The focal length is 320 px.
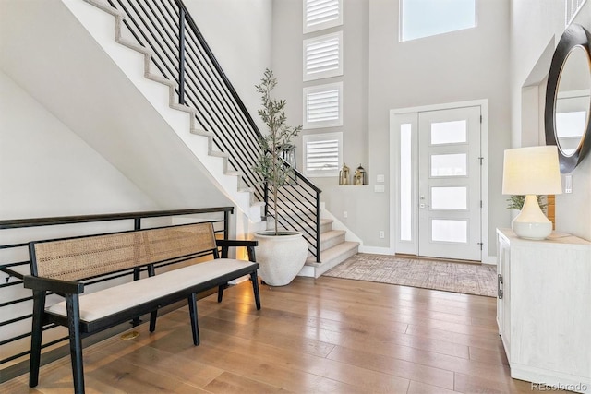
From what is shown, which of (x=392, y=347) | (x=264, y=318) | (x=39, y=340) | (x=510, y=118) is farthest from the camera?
(x=510, y=118)

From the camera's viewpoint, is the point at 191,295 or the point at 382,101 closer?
the point at 191,295

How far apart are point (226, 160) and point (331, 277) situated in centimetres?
196

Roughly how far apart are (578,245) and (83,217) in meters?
3.10

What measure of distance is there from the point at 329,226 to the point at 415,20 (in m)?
3.72

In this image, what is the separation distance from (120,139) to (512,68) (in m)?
5.03

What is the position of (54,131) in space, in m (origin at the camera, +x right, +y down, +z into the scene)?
(-2.35, -0.64, 3.09)

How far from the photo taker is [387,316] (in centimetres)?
280

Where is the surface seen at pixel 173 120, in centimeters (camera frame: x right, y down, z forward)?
(-108, -68, 279)

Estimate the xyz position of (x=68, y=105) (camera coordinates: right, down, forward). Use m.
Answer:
(-2.05, -0.83, 2.86)

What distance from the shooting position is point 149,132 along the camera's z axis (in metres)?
2.91

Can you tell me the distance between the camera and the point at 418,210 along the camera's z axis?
202 inches

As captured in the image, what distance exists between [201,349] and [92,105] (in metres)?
2.23

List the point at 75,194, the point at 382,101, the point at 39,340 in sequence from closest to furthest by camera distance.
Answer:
the point at 39,340, the point at 75,194, the point at 382,101

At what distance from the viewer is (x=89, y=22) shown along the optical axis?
2123 mm

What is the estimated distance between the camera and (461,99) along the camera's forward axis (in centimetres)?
485

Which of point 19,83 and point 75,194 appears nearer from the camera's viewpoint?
point 19,83

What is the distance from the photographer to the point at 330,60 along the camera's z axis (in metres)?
5.95

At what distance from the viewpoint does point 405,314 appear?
9.32ft

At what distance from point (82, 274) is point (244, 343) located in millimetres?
1221

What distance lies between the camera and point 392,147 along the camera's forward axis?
5.30 m

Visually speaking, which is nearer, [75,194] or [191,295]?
[191,295]

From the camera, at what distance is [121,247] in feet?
8.07
